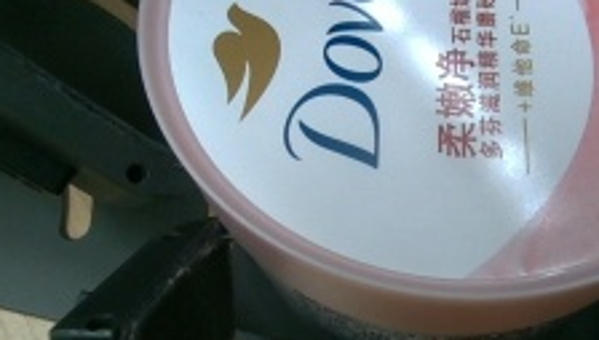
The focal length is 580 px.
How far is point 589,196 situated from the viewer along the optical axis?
0.077 metres

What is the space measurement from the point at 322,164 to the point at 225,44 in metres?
0.021

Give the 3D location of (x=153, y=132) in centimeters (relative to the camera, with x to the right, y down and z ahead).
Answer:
(-4.3, -1.1, 18.7)

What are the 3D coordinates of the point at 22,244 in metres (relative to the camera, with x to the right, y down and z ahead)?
(-0.075, 0.021, 0.172)

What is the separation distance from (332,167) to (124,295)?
2.9 centimetres

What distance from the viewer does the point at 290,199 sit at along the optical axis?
70 millimetres

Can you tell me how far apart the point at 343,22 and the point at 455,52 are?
0.015 meters

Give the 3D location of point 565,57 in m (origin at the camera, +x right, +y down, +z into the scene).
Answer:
(0.040, -0.017, 0.085)

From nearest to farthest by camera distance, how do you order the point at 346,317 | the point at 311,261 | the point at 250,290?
1. the point at 311,261
2. the point at 346,317
3. the point at 250,290

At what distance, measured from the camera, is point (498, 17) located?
89 millimetres

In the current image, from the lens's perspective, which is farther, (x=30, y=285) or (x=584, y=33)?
(x=30, y=285)

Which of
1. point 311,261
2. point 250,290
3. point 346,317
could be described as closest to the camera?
point 311,261

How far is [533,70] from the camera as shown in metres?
0.076

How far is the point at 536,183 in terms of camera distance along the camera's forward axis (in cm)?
7.0

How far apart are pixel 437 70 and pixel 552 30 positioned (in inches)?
1.06

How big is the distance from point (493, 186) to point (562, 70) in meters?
0.025

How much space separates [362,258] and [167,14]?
41 mm

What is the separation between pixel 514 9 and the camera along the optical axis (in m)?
0.089

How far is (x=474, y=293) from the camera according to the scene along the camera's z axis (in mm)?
74

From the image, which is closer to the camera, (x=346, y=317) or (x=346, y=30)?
(x=346, y=30)

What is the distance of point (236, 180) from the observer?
0.071 metres

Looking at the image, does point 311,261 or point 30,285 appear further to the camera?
point 30,285

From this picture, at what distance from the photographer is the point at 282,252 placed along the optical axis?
68 mm
